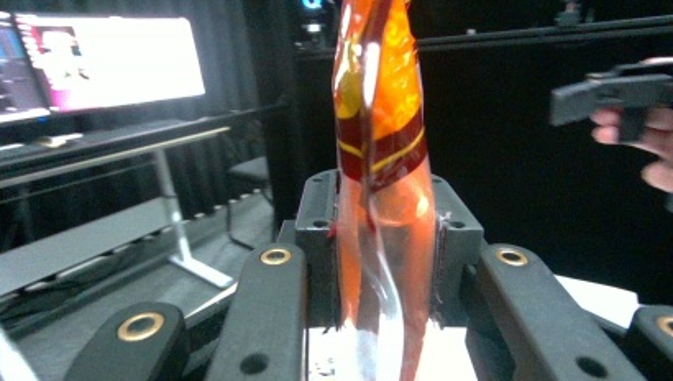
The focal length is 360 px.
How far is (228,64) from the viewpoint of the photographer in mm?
2248

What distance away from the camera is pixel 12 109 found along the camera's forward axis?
126.7cm

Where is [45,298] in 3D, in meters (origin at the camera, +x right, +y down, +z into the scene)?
(-1.372, 0.507, 1.681)

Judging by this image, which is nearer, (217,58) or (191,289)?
(191,289)

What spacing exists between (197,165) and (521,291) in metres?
2.52

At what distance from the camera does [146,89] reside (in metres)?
1.55

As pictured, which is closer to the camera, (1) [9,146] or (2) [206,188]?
(1) [9,146]

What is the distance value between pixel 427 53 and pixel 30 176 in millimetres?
1198

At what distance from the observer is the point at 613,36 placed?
0.93 m

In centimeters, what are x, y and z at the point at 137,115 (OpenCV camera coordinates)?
(-98.6, -37.0, 176.2)

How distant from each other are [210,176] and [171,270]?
79.2cm

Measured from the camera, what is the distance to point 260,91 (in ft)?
4.97

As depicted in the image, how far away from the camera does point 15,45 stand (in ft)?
4.03

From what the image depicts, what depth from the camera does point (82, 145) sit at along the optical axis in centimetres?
101.5

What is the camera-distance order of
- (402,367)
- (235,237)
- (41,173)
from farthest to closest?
1. (235,237)
2. (41,173)
3. (402,367)

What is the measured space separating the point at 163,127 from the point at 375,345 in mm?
1333

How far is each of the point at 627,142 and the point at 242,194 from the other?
8.713ft

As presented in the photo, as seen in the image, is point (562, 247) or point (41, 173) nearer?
point (41, 173)

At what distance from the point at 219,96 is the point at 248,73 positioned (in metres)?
0.27

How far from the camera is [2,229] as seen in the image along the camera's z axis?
147.2 cm

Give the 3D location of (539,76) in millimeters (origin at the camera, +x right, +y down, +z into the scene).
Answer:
(600, -338, 1041)

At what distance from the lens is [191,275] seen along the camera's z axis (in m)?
1.81

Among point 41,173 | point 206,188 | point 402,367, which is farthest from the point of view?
point 206,188
